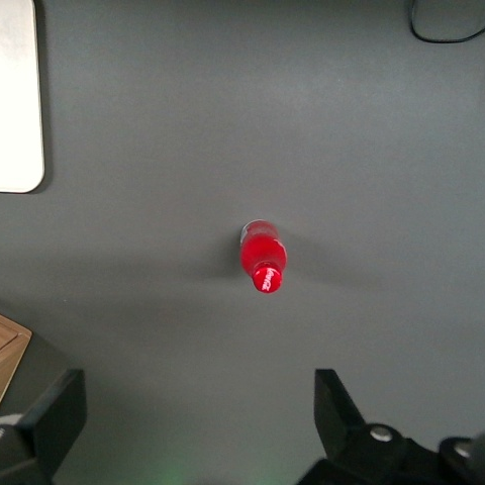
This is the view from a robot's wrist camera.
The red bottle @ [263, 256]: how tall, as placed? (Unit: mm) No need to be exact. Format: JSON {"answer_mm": 191}
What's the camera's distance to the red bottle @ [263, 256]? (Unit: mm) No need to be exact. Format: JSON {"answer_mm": 398}
